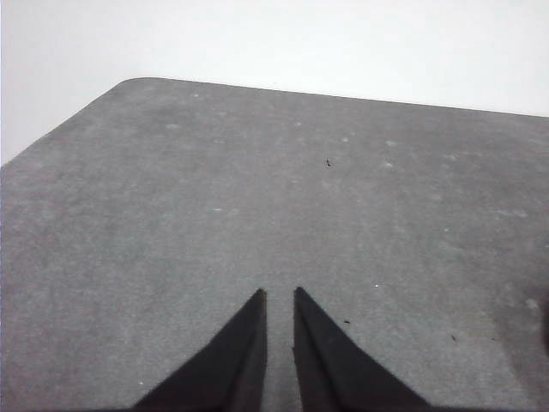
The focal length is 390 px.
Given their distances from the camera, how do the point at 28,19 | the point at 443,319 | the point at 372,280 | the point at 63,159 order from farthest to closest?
the point at 28,19, the point at 63,159, the point at 372,280, the point at 443,319

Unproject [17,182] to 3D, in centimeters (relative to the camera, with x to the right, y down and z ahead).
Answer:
(-25.7, -2.4, 38.2)

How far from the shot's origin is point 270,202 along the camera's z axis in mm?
392

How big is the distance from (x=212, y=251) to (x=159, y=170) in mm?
151

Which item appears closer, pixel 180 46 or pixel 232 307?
pixel 232 307

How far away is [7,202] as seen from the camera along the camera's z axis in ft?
1.154

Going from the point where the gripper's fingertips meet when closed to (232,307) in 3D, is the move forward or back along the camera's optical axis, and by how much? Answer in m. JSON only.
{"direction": "forward", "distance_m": 0.149}

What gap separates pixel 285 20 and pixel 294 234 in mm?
440

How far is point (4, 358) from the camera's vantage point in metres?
0.226

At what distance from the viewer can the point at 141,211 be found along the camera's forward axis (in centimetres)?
35.8

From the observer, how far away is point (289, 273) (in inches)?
12.05

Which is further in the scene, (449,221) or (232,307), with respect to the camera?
(449,221)

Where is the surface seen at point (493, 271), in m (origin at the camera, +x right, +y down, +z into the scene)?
(0.180, 0.055, 0.331)

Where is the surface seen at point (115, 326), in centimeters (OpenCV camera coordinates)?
(-10.6, 7.7, 25.2)

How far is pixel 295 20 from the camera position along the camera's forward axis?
63.9 centimetres

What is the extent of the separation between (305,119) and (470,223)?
11.73 inches

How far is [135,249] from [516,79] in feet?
2.268

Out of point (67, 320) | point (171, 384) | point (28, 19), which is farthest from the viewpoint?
point (28, 19)

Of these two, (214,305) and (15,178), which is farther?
(15,178)

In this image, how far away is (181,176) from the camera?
1.375ft

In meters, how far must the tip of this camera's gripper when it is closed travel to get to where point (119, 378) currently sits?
0.152

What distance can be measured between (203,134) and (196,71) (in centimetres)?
22.7

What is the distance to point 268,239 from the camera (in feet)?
1.115

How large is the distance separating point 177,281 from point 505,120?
0.635 m

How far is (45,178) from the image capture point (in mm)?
392

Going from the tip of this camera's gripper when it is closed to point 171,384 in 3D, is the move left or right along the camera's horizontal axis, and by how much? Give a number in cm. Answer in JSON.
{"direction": "left", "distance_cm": 2.1}

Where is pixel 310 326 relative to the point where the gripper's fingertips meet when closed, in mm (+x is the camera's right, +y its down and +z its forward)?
(6, 0, -28)
